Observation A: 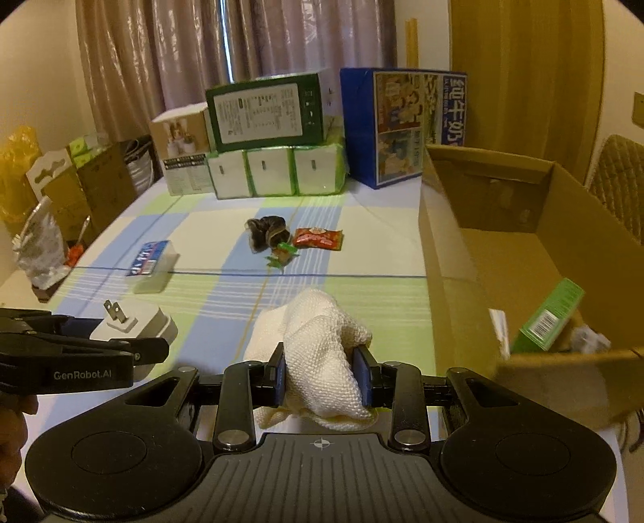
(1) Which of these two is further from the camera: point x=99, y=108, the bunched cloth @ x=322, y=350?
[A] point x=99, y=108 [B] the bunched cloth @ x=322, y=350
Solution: [A] point x=99, y=108
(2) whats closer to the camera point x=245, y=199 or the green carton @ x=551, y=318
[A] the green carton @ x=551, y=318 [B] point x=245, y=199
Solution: [A] the green carton @ x=551, y=318
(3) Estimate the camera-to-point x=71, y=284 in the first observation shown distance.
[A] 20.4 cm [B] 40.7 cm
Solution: [B] 40.7 cm
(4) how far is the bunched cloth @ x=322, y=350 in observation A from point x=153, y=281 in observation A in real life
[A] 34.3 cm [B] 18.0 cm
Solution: [A] 34.3 cm
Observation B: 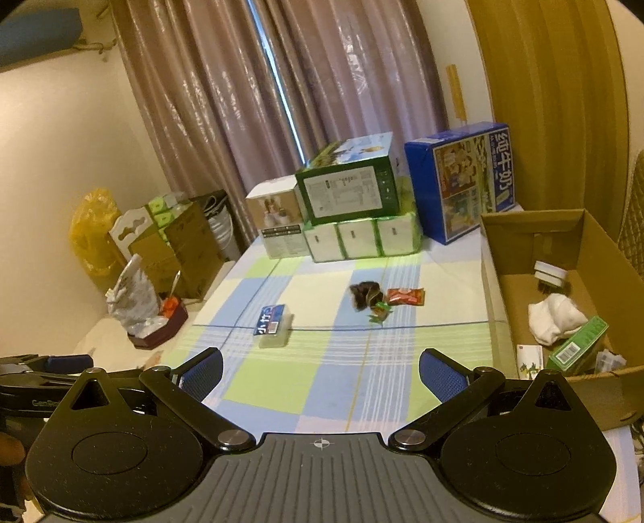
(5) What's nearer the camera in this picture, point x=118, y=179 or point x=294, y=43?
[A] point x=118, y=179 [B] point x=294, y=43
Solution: [B] point x=294, y=43
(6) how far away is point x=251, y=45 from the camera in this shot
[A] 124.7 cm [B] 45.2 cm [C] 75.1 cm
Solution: [A] 124.7 cm
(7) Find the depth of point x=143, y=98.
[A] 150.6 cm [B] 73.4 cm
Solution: [A] 150.6 cm
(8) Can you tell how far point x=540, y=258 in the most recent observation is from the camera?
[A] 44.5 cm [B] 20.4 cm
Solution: [A] 44.5 cm
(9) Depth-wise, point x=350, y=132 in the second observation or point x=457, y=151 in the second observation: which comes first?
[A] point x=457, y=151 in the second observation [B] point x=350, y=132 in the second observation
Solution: [A] point x=457, y=151 in the second observation
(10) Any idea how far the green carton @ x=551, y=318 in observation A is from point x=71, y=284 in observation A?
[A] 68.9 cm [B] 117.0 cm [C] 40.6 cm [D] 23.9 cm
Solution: [A] 68.9 cm
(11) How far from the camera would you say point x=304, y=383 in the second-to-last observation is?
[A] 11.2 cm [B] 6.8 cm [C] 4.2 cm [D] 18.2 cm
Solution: [A] 11.2 cm
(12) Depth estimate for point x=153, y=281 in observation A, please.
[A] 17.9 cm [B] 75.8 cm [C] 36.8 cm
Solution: [C] 36.8 cm
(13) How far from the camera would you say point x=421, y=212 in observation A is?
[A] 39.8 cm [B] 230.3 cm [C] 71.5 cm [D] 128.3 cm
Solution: [A] 39.8 cm
